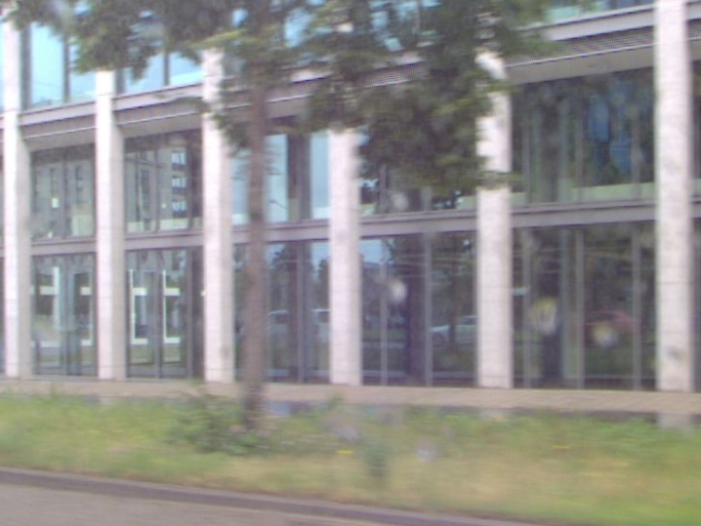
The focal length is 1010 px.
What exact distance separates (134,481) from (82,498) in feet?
1.66

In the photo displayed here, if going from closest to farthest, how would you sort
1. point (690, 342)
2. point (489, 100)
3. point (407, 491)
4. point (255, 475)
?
point (407, 491)
point (255, 475)
point (489, 100)
point (690, 342)

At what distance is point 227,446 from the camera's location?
10476 mm

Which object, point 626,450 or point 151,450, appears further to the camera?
point 626,450

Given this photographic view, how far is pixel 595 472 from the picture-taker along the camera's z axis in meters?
9.50

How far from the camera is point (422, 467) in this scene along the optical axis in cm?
956

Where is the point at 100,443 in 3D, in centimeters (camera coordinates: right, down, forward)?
(-270, 189, 1083)

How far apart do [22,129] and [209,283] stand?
27.5ft

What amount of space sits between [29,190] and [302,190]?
8664 millimetres

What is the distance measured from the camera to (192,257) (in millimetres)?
28175

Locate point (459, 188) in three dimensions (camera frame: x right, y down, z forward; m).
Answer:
(1.34, -0.87, 12.45)

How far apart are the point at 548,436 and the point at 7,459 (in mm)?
6225

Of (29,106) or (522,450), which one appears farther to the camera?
(29,106)

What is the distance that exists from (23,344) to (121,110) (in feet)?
23.8

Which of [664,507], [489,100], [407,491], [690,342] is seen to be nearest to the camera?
[664,507]

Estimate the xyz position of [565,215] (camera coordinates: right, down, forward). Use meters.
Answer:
(4.73, -0.99, 22.30)

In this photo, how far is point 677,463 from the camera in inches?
385

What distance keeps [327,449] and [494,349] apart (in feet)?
35.1

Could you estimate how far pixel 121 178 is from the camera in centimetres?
2741

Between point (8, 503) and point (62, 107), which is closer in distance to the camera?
point (8, 503)

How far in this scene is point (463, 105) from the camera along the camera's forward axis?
11.1 m

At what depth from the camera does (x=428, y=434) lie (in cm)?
1272

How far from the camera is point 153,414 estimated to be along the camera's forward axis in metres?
16.2
